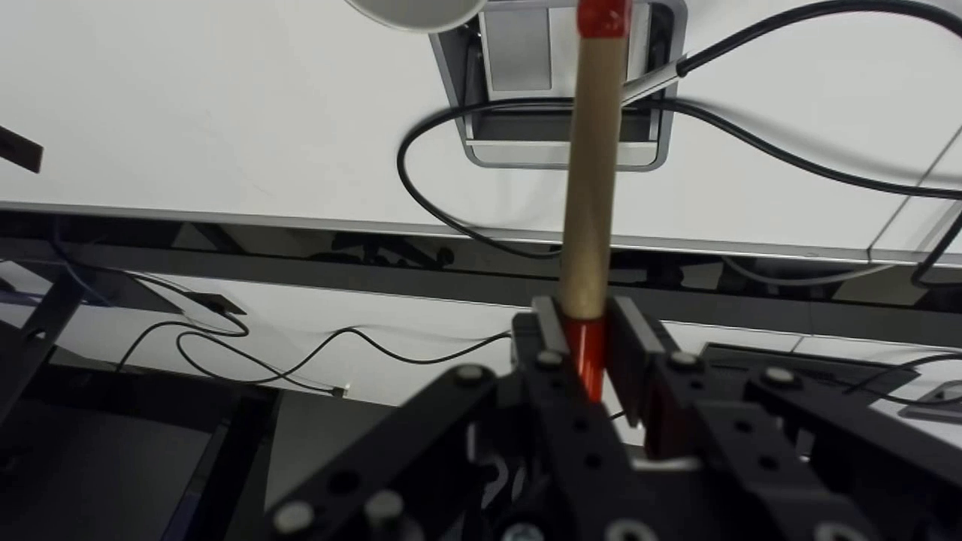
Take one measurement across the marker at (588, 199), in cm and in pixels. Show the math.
Real size ≈ 1.3 cm
Opposite edges: (566, 198), (612, 201)
Apparent size = √((612 − 566)² + (201 − 198)²) = 46 px
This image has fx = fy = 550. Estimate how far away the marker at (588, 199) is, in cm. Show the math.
Depth = focal length × real size / apparent size = 550 × 1.3 / 46 = 15.5 cm
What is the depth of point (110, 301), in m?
1.006
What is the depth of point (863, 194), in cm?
42.6
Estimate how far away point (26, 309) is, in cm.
118.2
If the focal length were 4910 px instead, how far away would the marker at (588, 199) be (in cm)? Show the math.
Depth = focal length × real size / apparent size = 4910 × 1.3 / 46 = 138.8 cm
